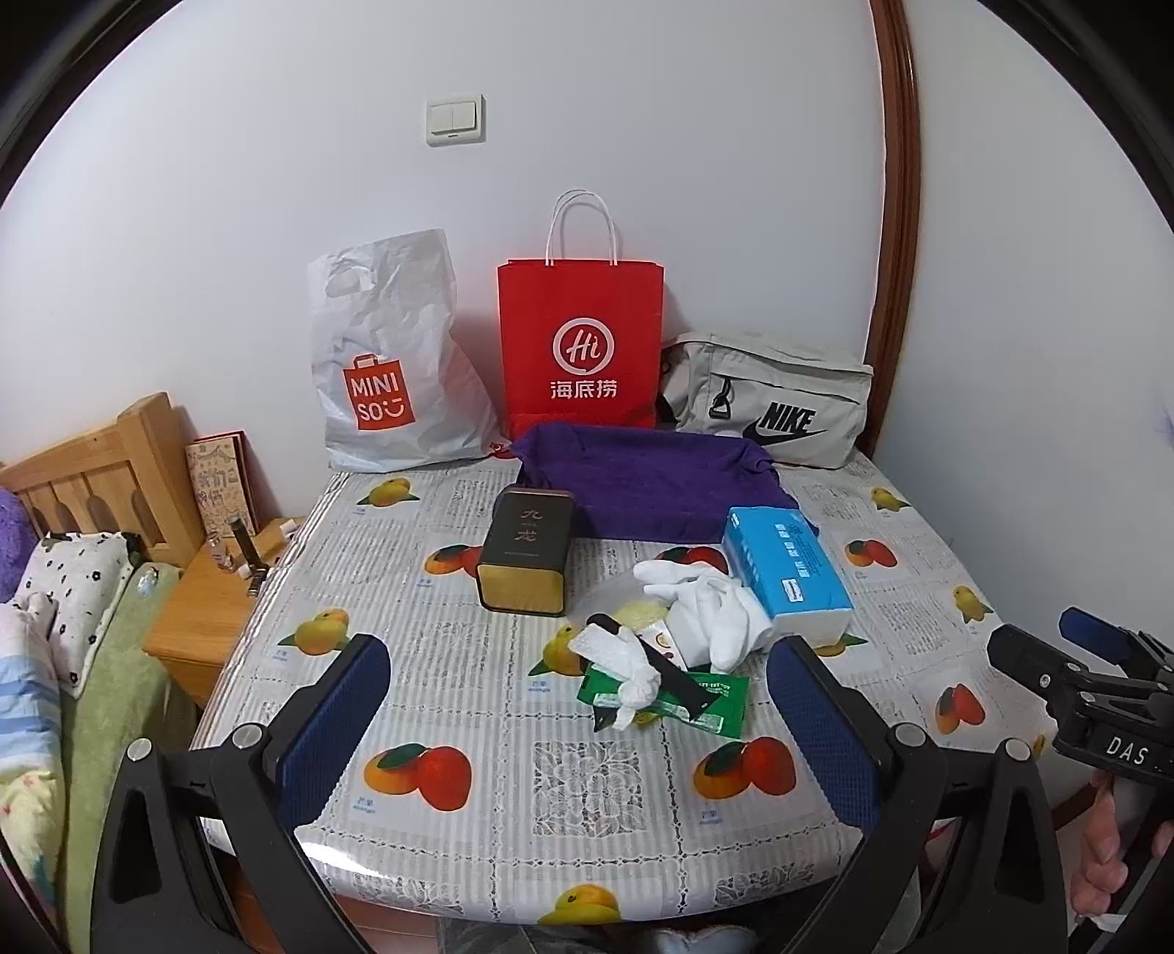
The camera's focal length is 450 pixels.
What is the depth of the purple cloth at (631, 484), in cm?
57.1
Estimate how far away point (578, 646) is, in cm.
34.5
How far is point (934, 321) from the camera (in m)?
0.586
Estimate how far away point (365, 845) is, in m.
0.223
